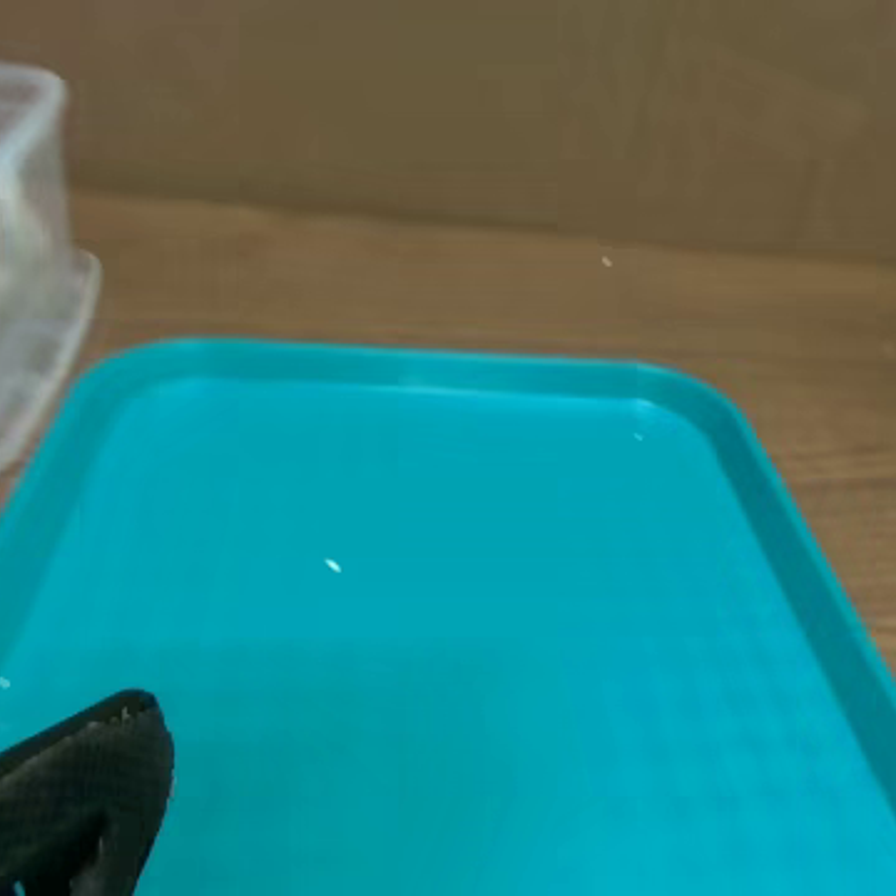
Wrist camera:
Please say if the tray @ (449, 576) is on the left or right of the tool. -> Left
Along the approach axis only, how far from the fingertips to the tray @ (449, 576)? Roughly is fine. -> 18 centimeters
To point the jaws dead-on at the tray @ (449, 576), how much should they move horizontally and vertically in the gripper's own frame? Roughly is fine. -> 4 centimeters to the left; 10 centimeters down
